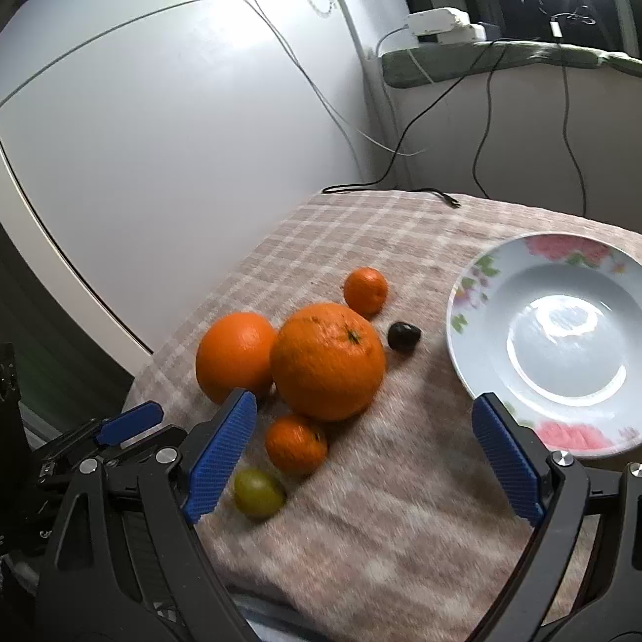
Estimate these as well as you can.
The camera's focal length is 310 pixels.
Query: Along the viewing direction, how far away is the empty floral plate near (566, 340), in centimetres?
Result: Somewhere near 19.0 cm.
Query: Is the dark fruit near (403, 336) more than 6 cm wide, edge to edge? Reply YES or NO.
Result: NO
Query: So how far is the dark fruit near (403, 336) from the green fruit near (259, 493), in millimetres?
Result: 148 mm
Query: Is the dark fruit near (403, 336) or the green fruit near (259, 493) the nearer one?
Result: That would be the green fruit.
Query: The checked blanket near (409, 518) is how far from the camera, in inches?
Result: It's about 6.0 in away.
